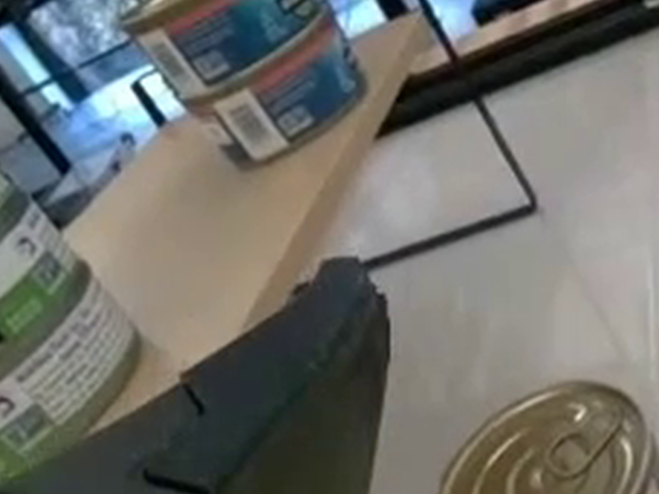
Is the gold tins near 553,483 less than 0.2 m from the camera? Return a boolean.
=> false
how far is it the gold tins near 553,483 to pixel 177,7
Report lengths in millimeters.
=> 254 mm
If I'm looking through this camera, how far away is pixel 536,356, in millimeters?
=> 469 mm
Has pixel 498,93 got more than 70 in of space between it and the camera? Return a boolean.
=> false
